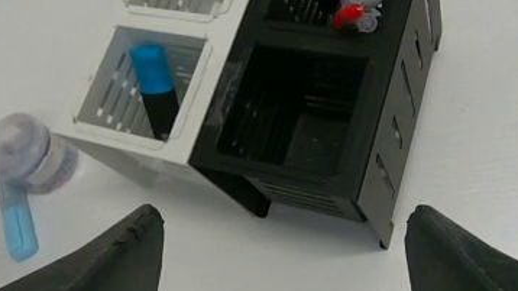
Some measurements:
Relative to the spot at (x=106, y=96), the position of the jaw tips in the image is lower.
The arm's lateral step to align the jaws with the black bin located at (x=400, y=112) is 7.4 cm to the right.
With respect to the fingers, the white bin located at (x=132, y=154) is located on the left.
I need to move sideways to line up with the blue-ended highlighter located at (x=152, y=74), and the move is 9.5 cm to the left.
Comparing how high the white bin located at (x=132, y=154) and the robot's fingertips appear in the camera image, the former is higher.
